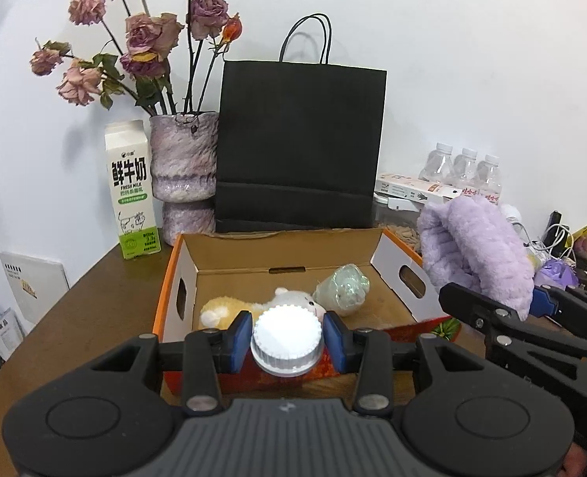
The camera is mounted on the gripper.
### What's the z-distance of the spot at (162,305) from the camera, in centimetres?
It's 25.1 cm away.

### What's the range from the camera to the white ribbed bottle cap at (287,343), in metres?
0.125 m from the camera.

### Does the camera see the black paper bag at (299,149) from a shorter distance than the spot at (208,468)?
no

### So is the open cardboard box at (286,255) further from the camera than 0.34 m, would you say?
yes

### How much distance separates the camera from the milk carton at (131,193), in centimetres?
Depth: 42.5 cm.

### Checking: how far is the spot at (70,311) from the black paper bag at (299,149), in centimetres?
Roughly 42.1 cm in a straight line.

